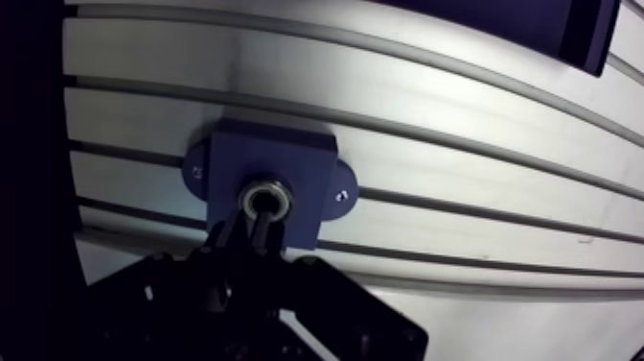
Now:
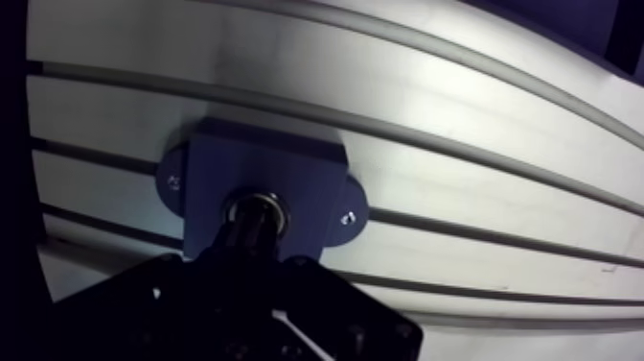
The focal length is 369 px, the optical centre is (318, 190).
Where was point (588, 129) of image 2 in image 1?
[551, 114]
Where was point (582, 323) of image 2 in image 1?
[565, 292]
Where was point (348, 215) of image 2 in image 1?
[341, 193]
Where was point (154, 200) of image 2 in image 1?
[180, 188]
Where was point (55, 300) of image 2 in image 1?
[88, 282]
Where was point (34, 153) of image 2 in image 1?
[72, 153]
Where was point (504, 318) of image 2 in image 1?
[489, 285]
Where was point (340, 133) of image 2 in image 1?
[332, 127]
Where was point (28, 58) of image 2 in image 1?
[64, 72]
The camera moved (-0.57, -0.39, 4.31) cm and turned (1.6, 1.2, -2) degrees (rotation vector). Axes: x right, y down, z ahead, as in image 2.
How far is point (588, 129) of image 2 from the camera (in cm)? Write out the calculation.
Match in image 1: (551, 114)
Lens distortion: too large to triangulate
Depth by eye ≈ 18.4 cm
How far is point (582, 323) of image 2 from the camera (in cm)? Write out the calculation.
Match in image 1: (565, 292)
Lens distortion: too large to triangulate
Depth by eye ≈ 27.4 cm
